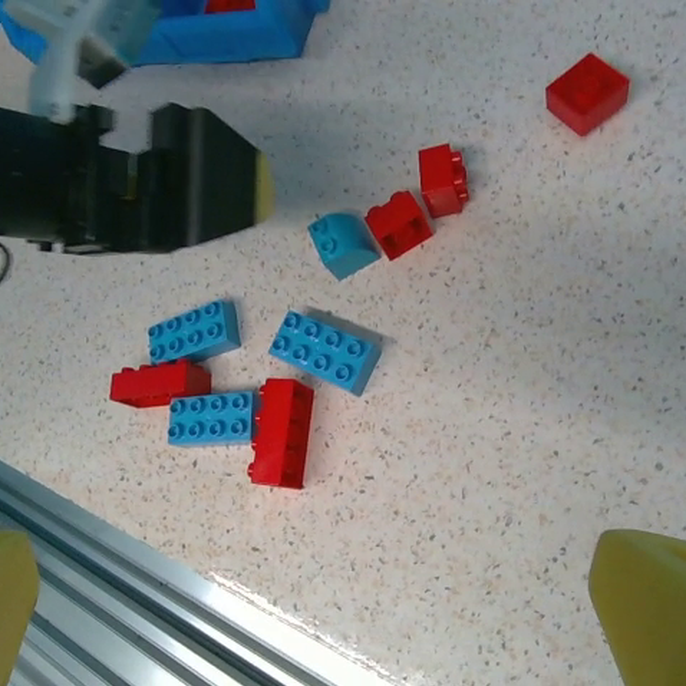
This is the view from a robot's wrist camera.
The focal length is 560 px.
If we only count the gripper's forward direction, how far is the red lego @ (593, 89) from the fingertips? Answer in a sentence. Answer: Counting only the direction the gripper points, the red lego @ (593, 89) is ahead of the jaw tips by 28.2 centimetres.
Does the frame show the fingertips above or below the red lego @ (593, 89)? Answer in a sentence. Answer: The fingertips appear below the red lego @ (593, 89) in the frame.
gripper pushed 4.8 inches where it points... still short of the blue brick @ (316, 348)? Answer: Yep
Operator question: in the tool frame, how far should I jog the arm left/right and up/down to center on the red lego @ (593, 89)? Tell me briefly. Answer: Move 16.2 centimetres to the right and 6.5 centimetres up.
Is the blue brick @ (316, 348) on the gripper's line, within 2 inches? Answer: Nope
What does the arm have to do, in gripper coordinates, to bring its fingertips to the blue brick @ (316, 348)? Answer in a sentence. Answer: Move the gripper 0.5 centimetres to the right, 8.1 centimetres down and 24.5 centimetres forward.
